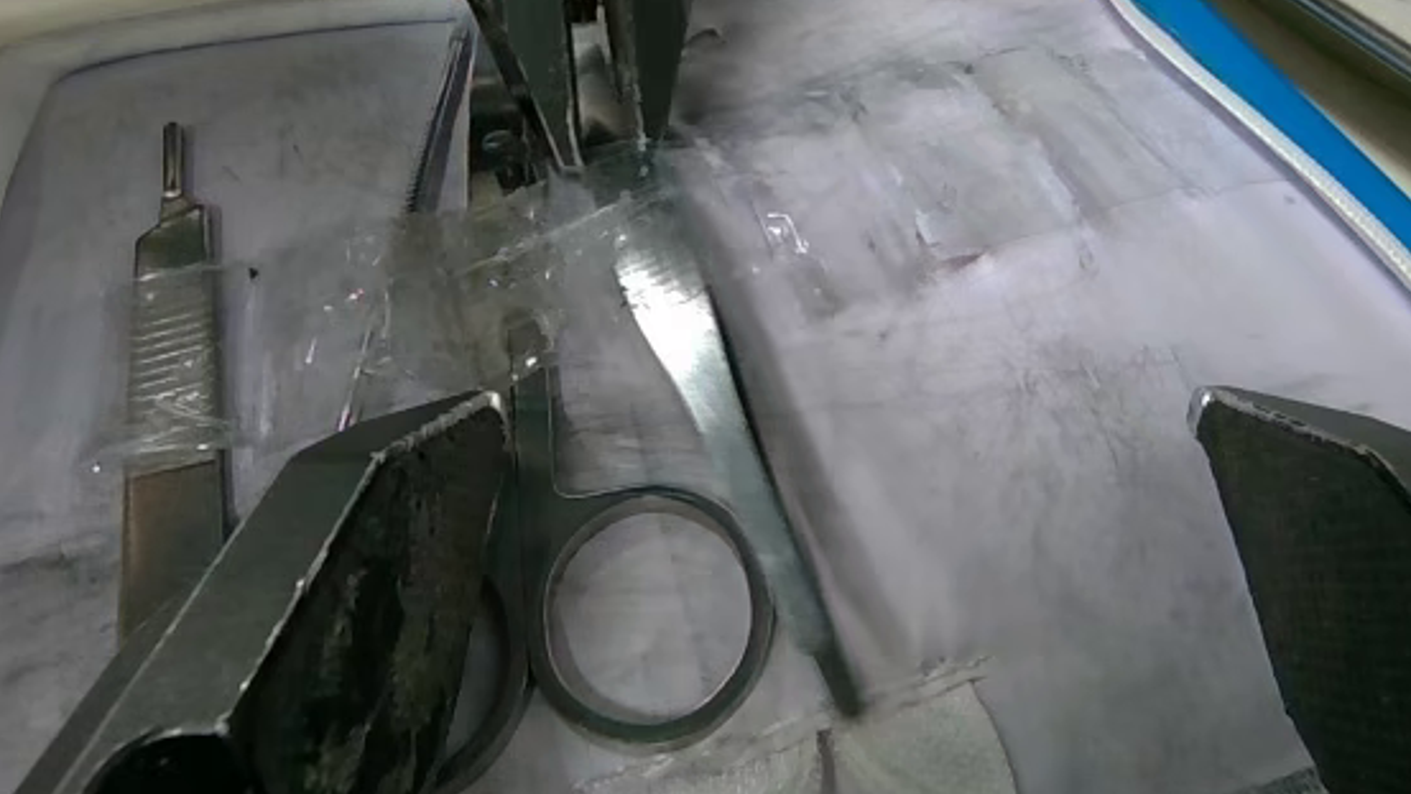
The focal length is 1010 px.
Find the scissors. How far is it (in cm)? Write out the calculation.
Pixel: (544, 524)
Edge pixels: (485, 562), (772, 607)
Apparent size = sqrt((772 - 485)**2 + (607 - 562)**2) = 291 px
True size ~ 2.8 cm
Depth = focal length * true size / apparent size = 1010 * 2.8 / 291 = 9.7 cm
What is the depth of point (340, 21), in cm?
15.8
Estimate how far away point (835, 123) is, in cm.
13.4
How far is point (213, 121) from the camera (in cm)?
14.4
